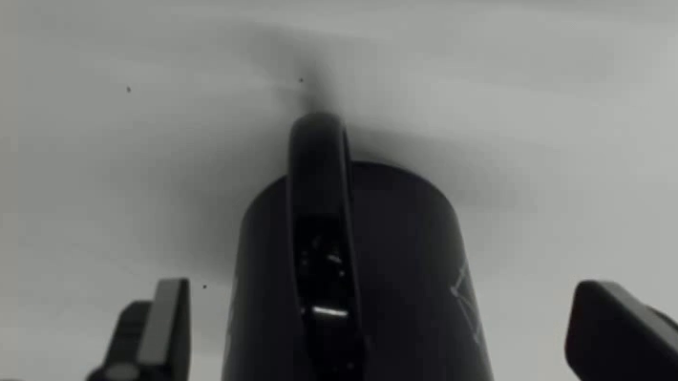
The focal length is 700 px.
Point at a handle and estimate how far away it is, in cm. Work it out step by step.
Location: (321, 164)
Edge pixels: (292, 260), (353, 254)
Apparent size = √((353 - 292)² + (260 - 254)²) = 61 px
Real size ≈ 1.5 cm
Distance = focal length × real size / apparent size = 700 × 1.5 / 61 = 17.2 cm
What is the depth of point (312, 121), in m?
0.204
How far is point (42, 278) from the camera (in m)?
0.303
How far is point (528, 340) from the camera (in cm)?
31.0
